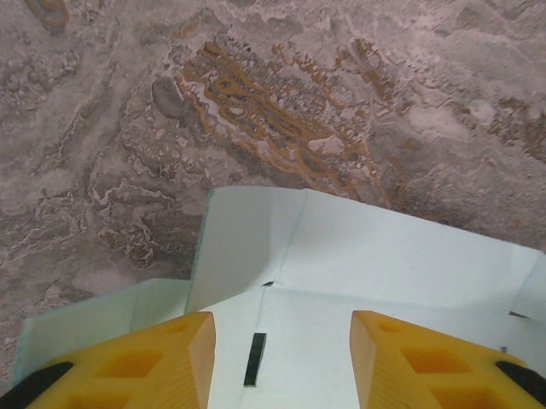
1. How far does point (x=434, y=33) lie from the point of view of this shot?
0.162 m.
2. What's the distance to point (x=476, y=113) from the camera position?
0.172 m.
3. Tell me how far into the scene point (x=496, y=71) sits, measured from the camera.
0.177 m.
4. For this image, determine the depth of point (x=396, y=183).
0.156 m.
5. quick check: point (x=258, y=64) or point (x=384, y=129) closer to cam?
Point (x=258, y=64).
